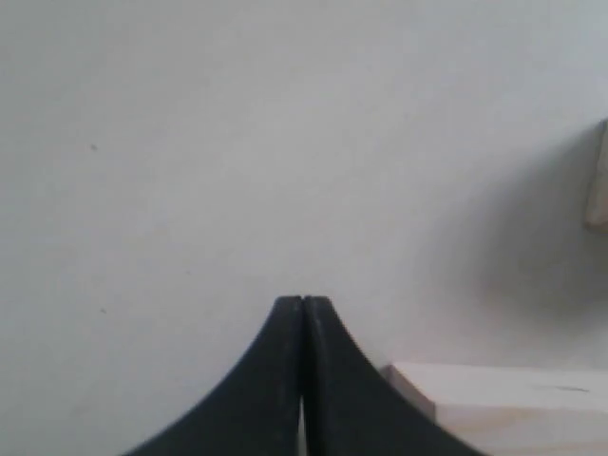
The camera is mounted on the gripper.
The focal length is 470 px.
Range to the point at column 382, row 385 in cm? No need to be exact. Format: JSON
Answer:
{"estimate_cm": 8}
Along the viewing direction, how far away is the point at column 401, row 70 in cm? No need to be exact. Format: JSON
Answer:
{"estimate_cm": 21}
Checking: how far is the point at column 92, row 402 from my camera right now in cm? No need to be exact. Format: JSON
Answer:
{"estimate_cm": 19}
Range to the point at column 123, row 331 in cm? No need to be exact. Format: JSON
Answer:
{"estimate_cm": 19}
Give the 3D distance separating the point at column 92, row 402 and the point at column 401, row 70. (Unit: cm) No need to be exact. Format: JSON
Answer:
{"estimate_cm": 19}
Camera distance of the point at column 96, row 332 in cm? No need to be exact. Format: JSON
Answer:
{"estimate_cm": 19}
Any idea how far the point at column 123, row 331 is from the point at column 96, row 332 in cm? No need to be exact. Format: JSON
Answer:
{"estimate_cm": 1}
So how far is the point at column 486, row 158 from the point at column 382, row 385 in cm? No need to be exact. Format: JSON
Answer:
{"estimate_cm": 15}
